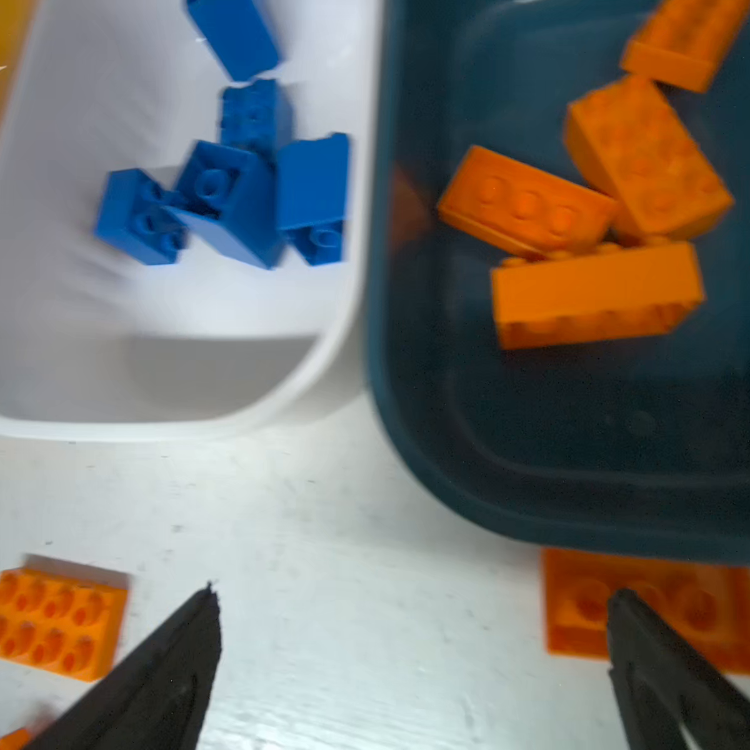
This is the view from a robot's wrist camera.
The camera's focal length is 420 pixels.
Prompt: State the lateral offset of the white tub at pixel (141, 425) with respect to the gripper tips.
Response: left 8.1 centimeters

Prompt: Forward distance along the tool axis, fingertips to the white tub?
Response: approx. 4.5 centimeters

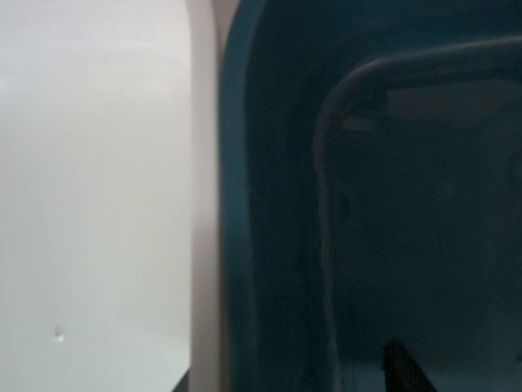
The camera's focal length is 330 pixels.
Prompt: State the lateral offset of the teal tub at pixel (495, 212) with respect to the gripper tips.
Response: right 7.1 centimeters

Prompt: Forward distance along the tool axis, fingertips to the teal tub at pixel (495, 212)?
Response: approx. 3.7 centimeters

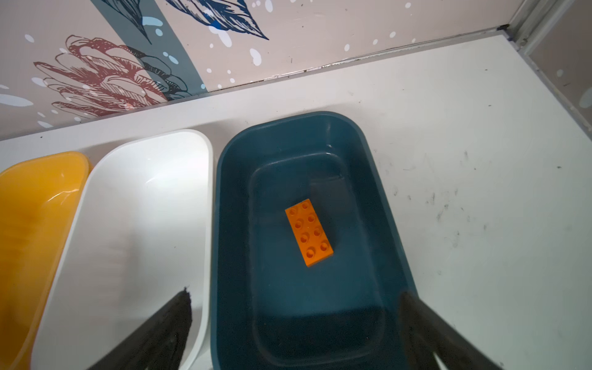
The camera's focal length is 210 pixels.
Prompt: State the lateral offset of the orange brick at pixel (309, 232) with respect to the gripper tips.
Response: right 1.8 centimeters

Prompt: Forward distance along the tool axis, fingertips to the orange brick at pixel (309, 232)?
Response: approx. 11.9 centimeters

